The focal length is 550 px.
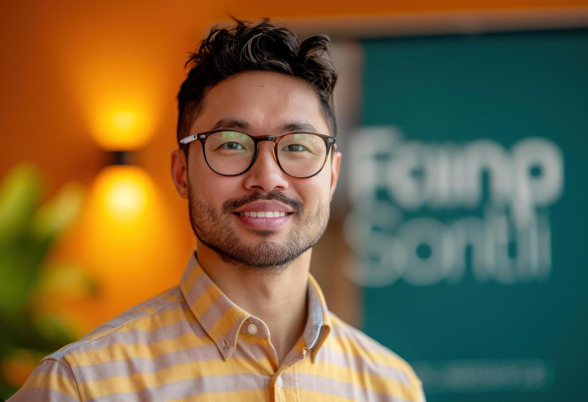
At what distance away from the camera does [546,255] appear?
3.02 m

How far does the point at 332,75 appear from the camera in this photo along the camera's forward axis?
4.83 feet

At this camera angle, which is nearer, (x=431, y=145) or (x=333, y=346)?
(x=333, y=346)

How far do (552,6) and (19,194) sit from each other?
3117 millimetres

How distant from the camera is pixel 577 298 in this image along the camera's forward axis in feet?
9.83

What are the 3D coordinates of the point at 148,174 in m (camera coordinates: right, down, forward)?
(-0.86, -0.16, 3.27)

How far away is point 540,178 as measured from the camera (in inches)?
120

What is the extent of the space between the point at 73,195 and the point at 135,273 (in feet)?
1.86

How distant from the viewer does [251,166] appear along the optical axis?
4.24 feet

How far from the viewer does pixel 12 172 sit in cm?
318

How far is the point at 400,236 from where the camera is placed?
3.05 m

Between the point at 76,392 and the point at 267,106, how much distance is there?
2.45 ft

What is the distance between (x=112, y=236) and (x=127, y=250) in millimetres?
125

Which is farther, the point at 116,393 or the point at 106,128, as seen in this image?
the point at 106,128

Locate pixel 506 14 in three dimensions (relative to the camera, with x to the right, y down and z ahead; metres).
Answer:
(1.17, -1.02, 3.05)

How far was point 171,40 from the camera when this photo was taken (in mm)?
3287

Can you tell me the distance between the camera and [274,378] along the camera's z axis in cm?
122

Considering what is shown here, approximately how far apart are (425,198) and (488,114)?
583 mm

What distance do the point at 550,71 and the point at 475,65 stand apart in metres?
0.41

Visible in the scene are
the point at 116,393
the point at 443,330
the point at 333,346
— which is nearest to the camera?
the point at 116,393

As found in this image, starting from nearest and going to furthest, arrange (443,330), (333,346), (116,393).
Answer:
(116,393)
(333,346)
(443,330)

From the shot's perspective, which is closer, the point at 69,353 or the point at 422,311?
the point at 69,353

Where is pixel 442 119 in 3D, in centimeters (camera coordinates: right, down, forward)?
(83, -46, 309)
